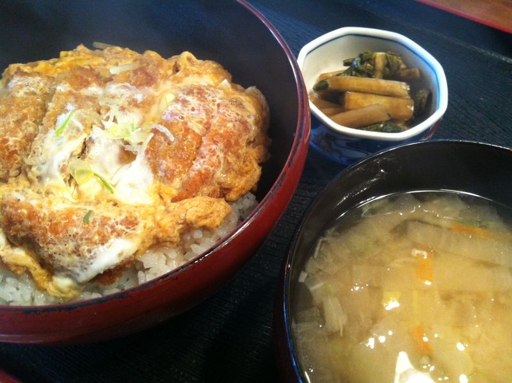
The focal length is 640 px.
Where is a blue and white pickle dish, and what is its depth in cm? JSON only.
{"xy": [333, 60], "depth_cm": 41.9}
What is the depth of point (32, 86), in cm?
33.7
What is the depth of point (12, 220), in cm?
29.1
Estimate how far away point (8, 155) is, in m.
0.317
